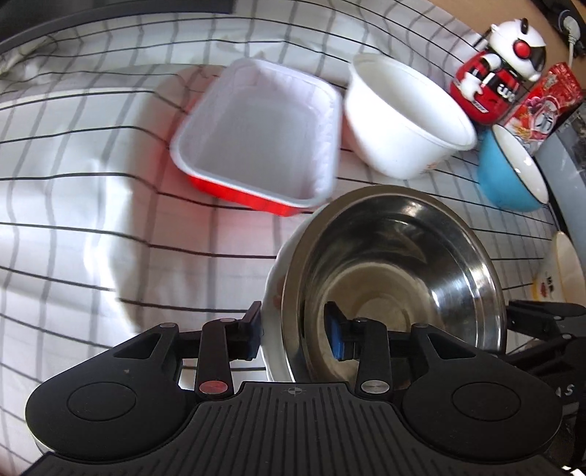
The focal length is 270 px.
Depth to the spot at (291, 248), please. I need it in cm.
13.3 centimetres
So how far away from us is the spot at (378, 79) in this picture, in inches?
10.4 inches
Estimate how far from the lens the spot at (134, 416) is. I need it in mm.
45 millimetres
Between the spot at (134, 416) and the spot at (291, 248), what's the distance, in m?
0.101 metres
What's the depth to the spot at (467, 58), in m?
0.329 metres
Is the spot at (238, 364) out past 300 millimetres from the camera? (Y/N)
N
